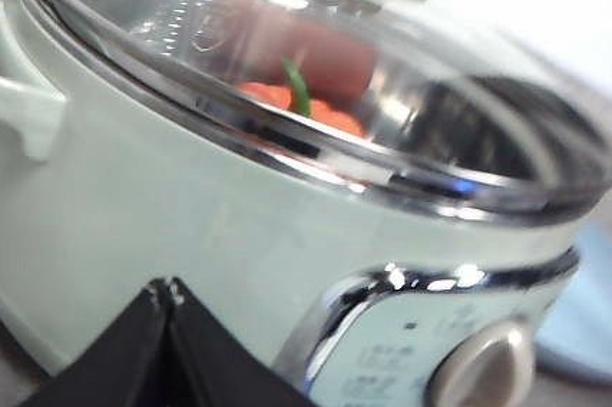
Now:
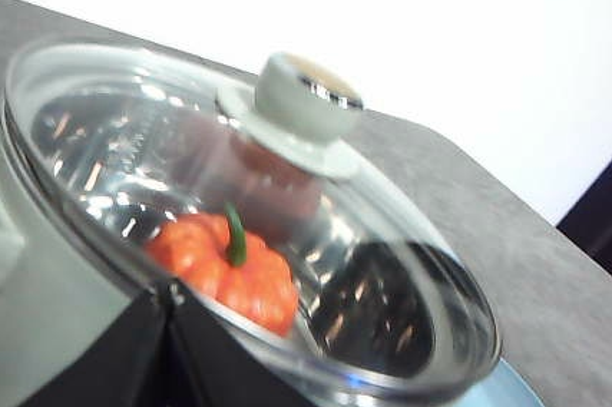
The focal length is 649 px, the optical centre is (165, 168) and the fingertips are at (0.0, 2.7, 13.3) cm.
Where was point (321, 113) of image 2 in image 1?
out of view
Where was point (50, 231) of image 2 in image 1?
[95, 79]
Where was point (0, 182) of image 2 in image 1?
[30, 45]
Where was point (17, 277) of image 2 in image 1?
[66, 141]
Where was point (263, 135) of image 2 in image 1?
out of view
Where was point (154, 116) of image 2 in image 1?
[186, 1]
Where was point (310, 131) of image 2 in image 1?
out of view
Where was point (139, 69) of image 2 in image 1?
out of view
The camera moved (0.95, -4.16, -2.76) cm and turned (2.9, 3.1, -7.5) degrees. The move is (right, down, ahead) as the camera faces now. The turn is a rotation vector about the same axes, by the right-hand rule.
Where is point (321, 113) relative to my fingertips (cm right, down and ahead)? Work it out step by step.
Same point in image 1: out of view, so can't triangulate
Estimated depth ≈ 26.0 cm
Right of the camera = (x - centre x) · depth / focal length = (321 - 165) · 26.0 / 649 = 6.2 cm
Down from the camera = (y - centre y) · depth / focal length = (113 - 168) · 26.0 / 649 = -2.2 cm
From the fingertips = (right, down, depth) - fingertips = (6.2, -2.2, 26.0) - (0.0, 2.7, 13.3) = (6.2, -4.9, 12.7) cm
If I closed now, would that point be between the fingertips? no
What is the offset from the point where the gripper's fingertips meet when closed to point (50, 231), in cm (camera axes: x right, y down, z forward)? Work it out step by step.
Same point in image 1: (95, 79)
Lens distortion: small
Without the rotation = (95, 79) rotated by (-2.9, -3.1, 7.5) degrees = (70, 101)
Disparity in y = 101 - 231 = -130 px
Pixels from centre = 101 - 168 = -67 px
Depth = (focal length · move down - pixels from centre · move ahead) / disparity = (649 · (-4.16) - (-67) · (-2.76)) / (-130) = (-2699.84 - 184.92) / (-130) = -2884.76 / (-130) = 22.2 cm
Right of the camera = (x - centre x) · depth / focal length = (50 - 165) · 22.2 / 649 = -3.9 cm
Down from the camera = (y - centre y) · depth / focal length = (231 - 168) · 22.2 / 649 = 2.2 cm
From the fingertips = (right, down, depth) - fingertips = (-3.9, 2.2, 22.2) - (0.0, 2.7, 13.3) = (-3.9, -0.5, 8.9) cm
If I closed now, would that point be between the fingertips? no
